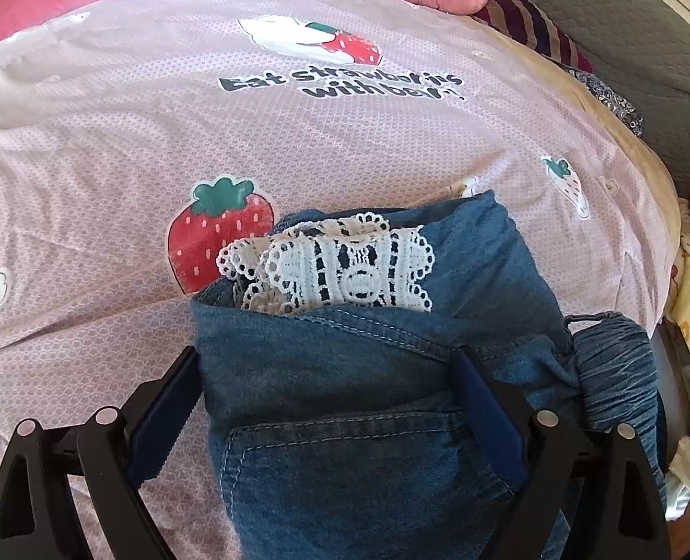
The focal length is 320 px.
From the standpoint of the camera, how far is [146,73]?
0.20 meters

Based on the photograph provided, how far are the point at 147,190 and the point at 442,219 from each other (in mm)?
157

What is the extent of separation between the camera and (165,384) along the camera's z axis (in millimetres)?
79

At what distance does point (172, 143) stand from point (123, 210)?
0.06 metres

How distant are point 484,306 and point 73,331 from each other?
184mm

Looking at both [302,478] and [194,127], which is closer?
[302,478]

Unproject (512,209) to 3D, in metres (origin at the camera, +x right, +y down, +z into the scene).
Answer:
(0.120, -0.049, 0.203)

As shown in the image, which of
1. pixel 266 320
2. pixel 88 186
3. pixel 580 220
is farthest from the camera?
pixel 580 220

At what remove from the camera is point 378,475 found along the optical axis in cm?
7.6

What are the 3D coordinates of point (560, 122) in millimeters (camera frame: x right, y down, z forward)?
(294, -206, 322)

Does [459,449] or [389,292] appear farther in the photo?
[389,292]

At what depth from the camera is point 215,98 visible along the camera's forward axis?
0.646 feet

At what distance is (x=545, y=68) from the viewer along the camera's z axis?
1.831 ft

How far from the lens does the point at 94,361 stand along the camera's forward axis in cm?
10.4

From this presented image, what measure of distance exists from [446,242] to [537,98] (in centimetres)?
38.6

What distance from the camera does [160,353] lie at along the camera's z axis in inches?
4.53

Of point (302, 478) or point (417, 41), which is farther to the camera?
point (417, 41)

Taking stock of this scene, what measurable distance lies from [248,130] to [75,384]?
7.03 inches

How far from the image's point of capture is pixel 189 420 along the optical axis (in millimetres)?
106

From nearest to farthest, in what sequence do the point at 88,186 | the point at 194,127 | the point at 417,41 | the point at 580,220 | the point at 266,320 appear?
1. the point at 266,320
2. the point at 88,186
3. the point at 194,127
4. the point at 580,220
5. the point at 417,41

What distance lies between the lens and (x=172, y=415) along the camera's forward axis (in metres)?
0.08

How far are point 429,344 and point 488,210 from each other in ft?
0.28

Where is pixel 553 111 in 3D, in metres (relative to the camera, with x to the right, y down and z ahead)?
(0.297, -0.229, 0.334)
